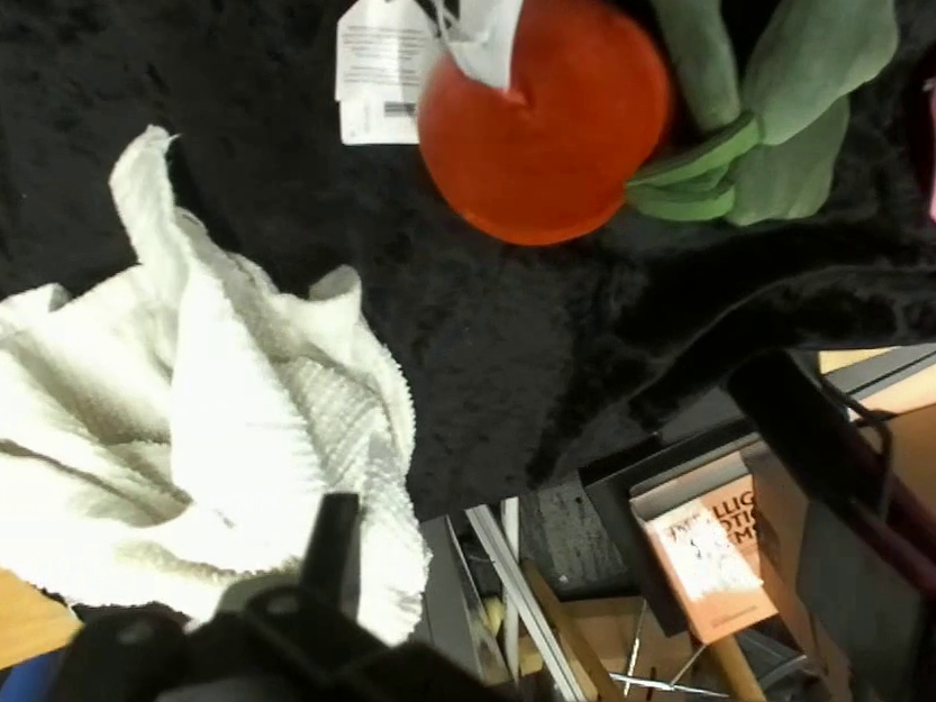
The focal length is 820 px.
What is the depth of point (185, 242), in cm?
25.9
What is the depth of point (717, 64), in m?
0.23
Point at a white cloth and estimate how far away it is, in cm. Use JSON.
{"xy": [127, 441], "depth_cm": 31.6}
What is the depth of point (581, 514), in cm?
154.6
